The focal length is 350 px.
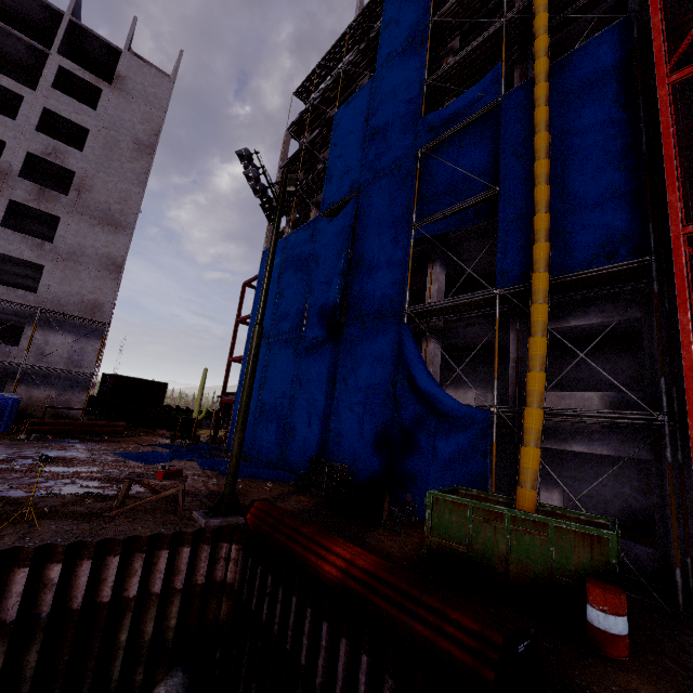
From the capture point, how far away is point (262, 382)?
76.3 feet

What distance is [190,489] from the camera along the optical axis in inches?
499

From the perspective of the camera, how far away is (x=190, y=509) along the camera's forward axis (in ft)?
33.9

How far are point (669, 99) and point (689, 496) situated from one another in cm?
986

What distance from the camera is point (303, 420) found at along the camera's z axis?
1858 cm

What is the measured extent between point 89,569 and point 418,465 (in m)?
9.47

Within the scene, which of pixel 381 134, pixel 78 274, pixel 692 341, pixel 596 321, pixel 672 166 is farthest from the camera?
pixel 78 274

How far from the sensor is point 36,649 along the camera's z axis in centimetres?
662

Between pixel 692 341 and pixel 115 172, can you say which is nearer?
pixel 692 341

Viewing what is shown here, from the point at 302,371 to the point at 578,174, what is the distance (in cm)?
1487

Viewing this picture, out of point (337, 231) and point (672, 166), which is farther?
point (337, 231)

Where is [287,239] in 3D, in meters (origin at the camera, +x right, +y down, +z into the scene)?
(-4.33, -7.83, 25.42)

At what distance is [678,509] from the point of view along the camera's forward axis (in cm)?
855

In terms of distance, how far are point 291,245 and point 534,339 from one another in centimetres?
1897

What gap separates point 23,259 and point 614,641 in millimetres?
35272

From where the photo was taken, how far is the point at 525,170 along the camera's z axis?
469 inches

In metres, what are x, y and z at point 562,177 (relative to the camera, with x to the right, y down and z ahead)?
(6.78, -5.32, 10.88)

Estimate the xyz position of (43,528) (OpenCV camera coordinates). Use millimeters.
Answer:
(-6745, 4066, 7723)

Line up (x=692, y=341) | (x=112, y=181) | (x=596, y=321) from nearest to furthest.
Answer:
1. (x=692, y=341)
2. (x=596, y=321)
3. (x=112, y=181)

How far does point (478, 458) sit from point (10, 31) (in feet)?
138

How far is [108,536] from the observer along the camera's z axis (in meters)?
7.82

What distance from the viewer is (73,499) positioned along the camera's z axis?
9.80 m

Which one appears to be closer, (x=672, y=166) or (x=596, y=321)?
(x=672, y=166)
